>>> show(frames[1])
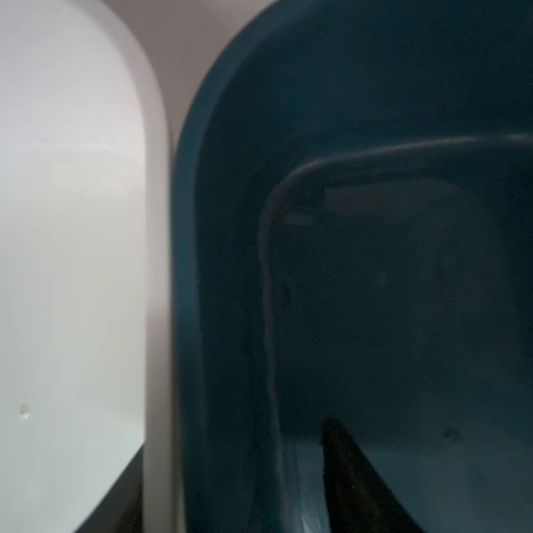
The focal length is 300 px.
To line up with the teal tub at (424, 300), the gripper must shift right.
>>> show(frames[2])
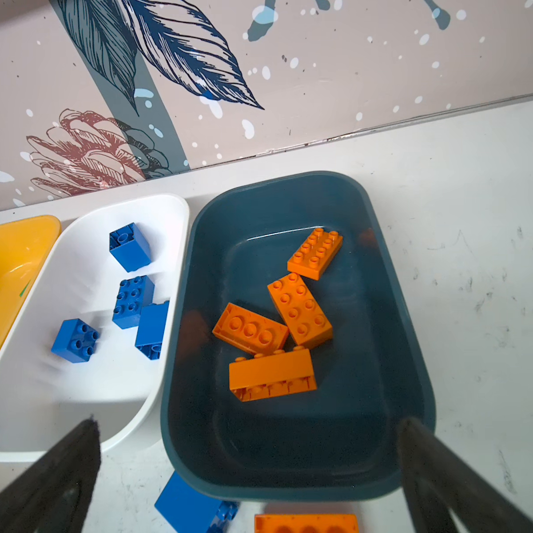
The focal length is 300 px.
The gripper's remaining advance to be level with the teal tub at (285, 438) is 8.2 cm.
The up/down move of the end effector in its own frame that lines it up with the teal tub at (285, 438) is 12.3 cm down.
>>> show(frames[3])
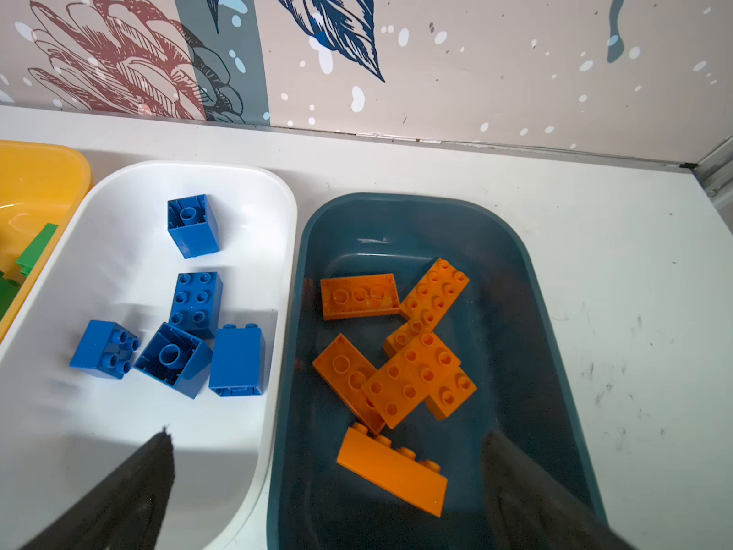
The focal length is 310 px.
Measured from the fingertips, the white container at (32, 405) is 21.1 cm away.
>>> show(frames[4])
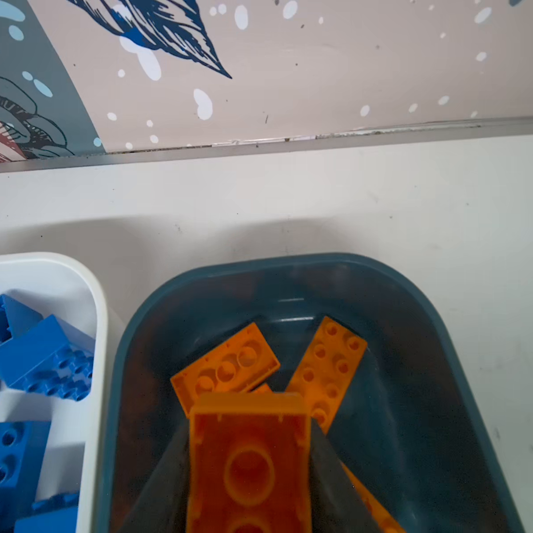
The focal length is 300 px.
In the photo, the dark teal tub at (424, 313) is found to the right of the gripper.
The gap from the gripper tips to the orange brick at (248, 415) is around 2.6 cm.
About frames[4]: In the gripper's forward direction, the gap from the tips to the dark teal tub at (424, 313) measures 6.2 cm.
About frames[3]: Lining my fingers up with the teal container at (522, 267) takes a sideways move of 14.1 cm right.
